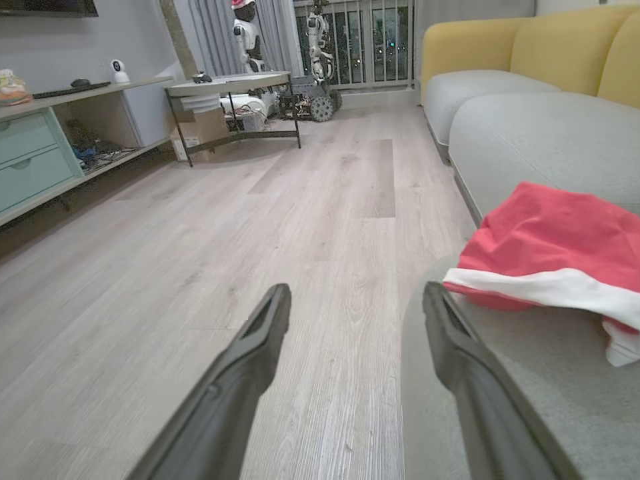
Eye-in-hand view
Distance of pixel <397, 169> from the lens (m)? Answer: 1.815 m
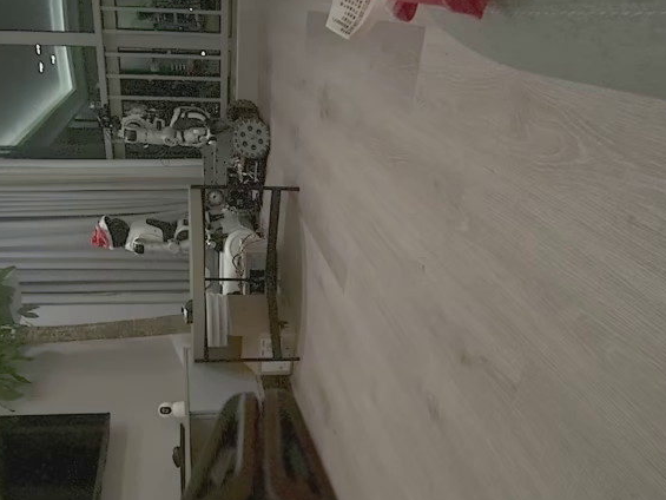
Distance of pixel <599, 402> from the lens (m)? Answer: 0.756 m
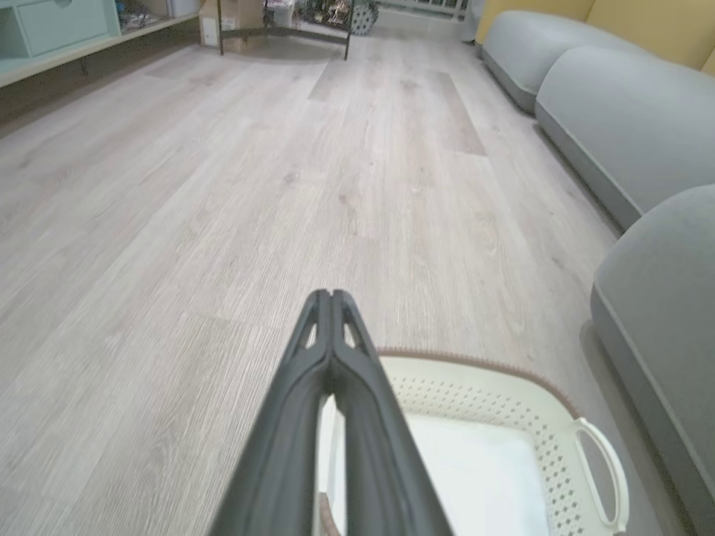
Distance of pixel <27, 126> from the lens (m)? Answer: 1.097 m
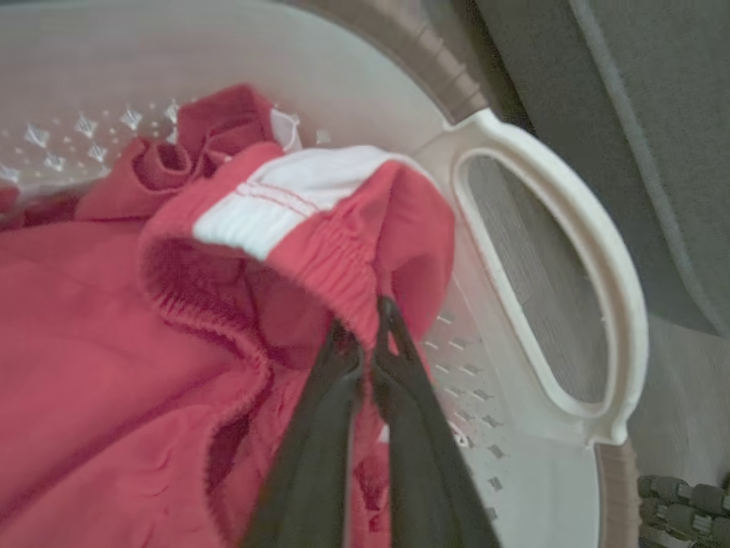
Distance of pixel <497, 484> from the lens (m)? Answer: 0.166 m
